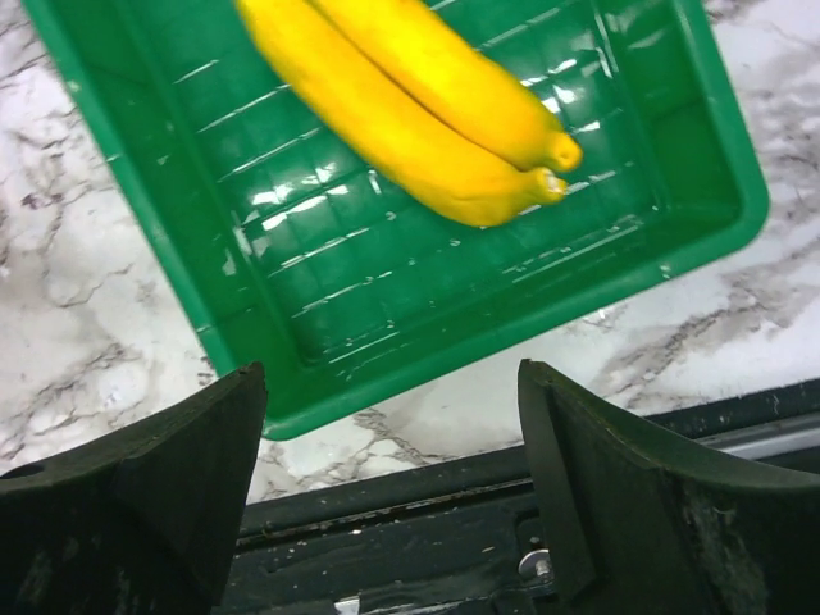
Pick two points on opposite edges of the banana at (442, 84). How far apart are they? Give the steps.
Real size ≈ 3.2 cm
Edge pixels: (425, 105), (472, 49)
Size in the image = √((472 - 425)² + (105 - 49)²) = 73 px
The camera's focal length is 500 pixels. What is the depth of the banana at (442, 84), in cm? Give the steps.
Distance from the camera = focal length × real size / size in the image = 500 × 3.2 / 73 = 21.9 cm
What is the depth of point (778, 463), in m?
0.281
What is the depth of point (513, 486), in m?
0.298
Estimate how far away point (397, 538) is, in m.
0.309
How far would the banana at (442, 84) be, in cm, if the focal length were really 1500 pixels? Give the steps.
Distance from the camera = focal length × real size / size in the image = 1500 × 3.2 / 73 = 65.8 cm
